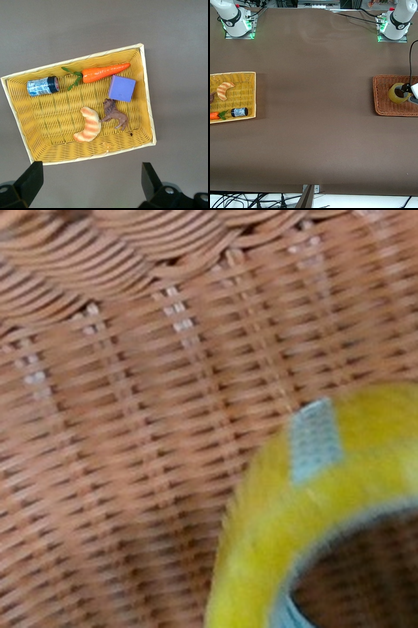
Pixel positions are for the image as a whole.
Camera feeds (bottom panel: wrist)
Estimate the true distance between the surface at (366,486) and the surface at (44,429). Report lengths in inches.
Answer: I get 4.1 in.
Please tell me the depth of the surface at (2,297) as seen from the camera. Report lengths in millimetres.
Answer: It's roughly 194 mm from the lens.
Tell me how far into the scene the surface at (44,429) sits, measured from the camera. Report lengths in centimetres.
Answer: About 22.5 cm.
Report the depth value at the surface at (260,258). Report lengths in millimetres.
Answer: The camera is 203 mm from the surface at (260,258).
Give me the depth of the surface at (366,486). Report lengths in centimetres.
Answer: Approximately 16.3 cm.
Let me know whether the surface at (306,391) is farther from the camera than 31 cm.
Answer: No
